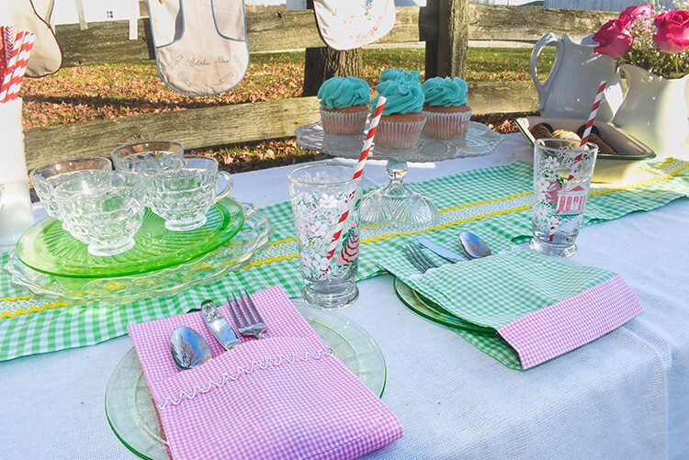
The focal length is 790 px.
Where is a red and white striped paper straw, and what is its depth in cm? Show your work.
Pixel: (358, 171)
Opposite edges: (329, 259), (384, 97)
Span in pixels = √((384 - 329)² + (259 - 97)²) = 171 px
Real span ≈ 17.7 cm
Distance = focal length · real span / span in pixels = 790 · 17.7 / 171 = 81.8 cm
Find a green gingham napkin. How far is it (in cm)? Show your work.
Pixel: (526, 301)
Opposite edges: (383, 266), (635, 316)
Span in pixels = √((635 - 383)² + (316 - 266)²) = 257 px
Real span ≈ 24.8 cm
Distance = focal length · real span / span in pixels = 790 · 24.8 / 257 = 76.2 cm
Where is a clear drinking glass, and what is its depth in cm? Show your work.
Pixel: (320, 229)
Opposite edges: (321, 164), (333, 308)
Span in pixels = √((333 - 321)² + (308 - 164)²) = 144 px
Real span ≈ 14.7 cm
Distance = focal length · real span / span in pixels = 790 · 14.7 / 144 = 80.6 cm
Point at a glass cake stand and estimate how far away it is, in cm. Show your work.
Pixel: (396, 191)
Opposite edges: (299, 145), (501, 141)
Span in pixels = √((501 - 299)² + (145 - 141)²) = 202 px
Real span ≈ 26.8 cm
Distance = focal length · real span / span in pixels = 790 · 26.8 / 202 = 104.8 cm
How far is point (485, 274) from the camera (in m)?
0.811
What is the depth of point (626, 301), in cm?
76.7
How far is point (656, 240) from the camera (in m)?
0.949
